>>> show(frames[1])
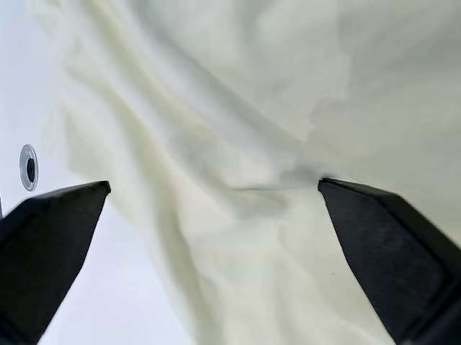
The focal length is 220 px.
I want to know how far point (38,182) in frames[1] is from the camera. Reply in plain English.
It's 0.303 m away.

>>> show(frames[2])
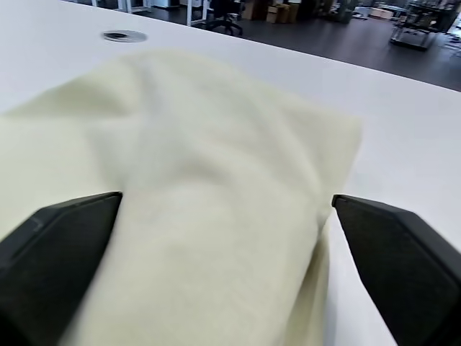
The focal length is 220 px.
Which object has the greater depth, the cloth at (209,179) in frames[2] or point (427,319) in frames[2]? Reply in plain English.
The cloth at (209,179) in frames[2] is further away.

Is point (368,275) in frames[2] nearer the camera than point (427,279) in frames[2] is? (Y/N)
N

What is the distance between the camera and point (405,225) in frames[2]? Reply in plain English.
About 0.061 m from the camera.

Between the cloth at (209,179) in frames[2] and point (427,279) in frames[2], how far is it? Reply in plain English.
Straight line: 0.077 m.

